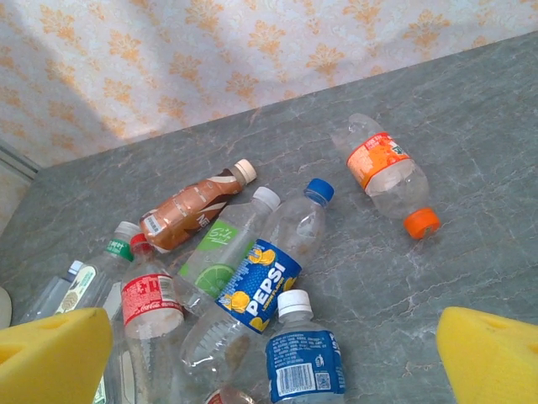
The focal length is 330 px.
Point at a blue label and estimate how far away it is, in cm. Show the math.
Position in the image: (267, 273)
Opposite edges: (237, 319), (282, 252)
Span in pixels = sqrt((282 - 237)**2 + (319 - 252)**2) = 81 px
Real span ~ 7.5 cm
Depth = focal length * real span / span in pixels = 330 * 7.5 / 81 = 30.6 cm
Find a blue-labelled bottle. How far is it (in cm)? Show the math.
Position in the image: (219, 340)
Opposite edges: (196, 380), (330, 186)
Span in pixels = sqrt((330 - 196)**2 + (380 - 186)**2) = 236 px
Real span ~ 23.3 cm
Depth = focal length * real span / span in pixels = 330 * 23.3 / 236 = 32.6 cm
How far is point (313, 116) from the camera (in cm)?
49.6
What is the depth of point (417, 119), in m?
0.421
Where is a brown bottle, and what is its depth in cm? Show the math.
Position in the image: (169, 225)
Opposite edges: (147, 239), (253, 168)
Span in pixels = sqrt((253 - 147)**2 + (239 - 168)**2) = 128 px
Real span ~ 16.4 cm
Depth = focal length * real span / span in pixels = 330 * 16.4 / 128 = 42.3 cm
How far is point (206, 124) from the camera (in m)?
0.591
